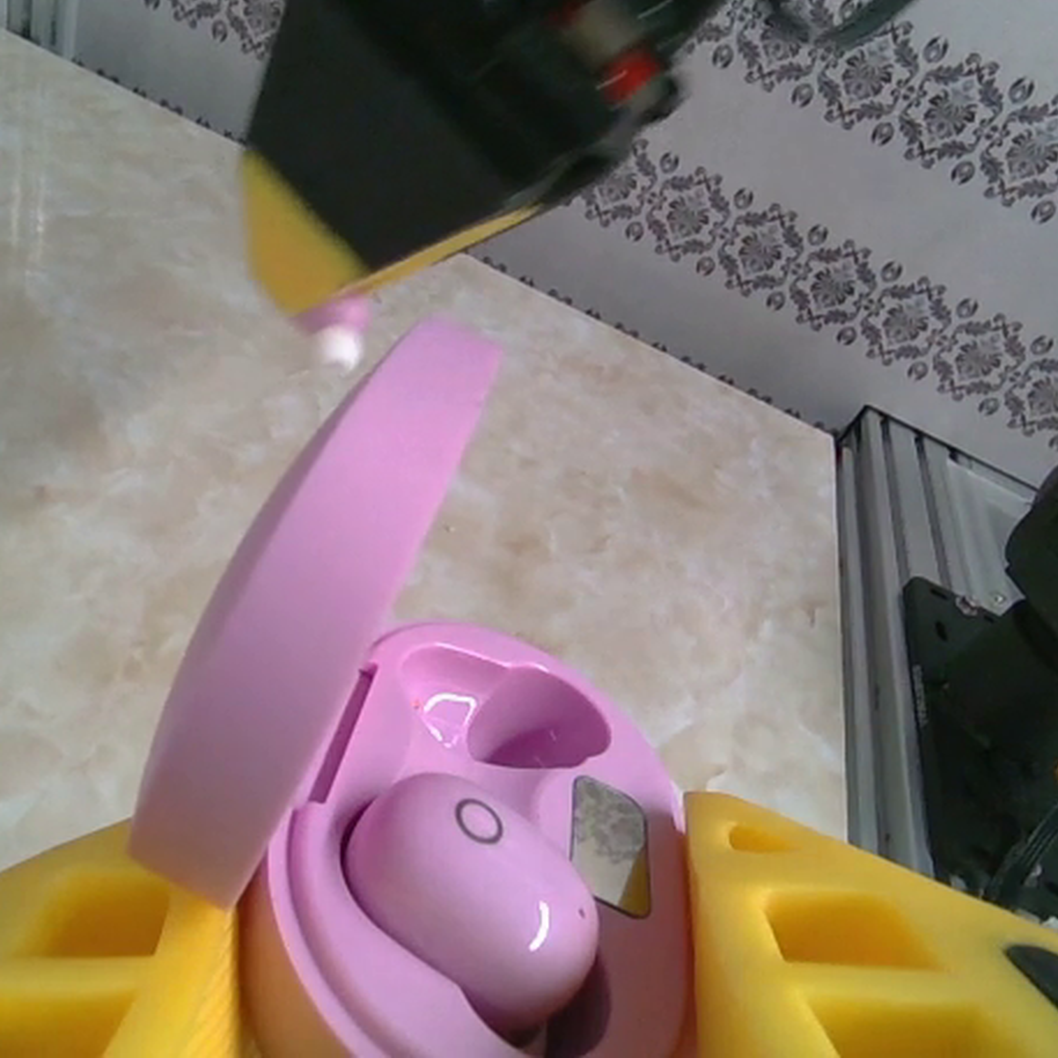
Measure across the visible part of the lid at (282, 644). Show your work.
Actual size ≈ 4.8 cm
Edges: (170, 878), (435, 325)
Apparent size = √((435 − 170)² + (878 − 325)²) = 613 px
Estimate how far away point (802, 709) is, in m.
0.427
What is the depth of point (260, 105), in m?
0.174
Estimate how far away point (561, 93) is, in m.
0.157
